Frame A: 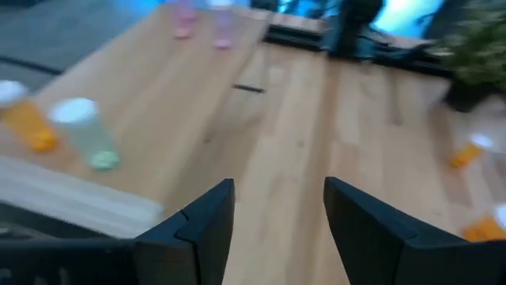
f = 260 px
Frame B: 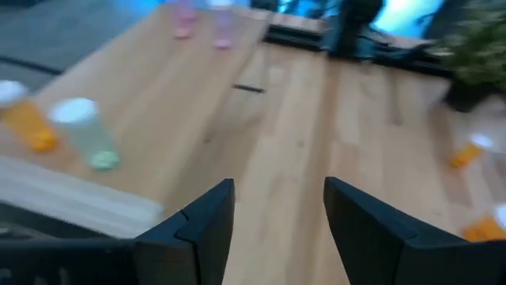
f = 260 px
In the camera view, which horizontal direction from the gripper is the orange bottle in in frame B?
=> left
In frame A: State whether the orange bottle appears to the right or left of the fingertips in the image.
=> left
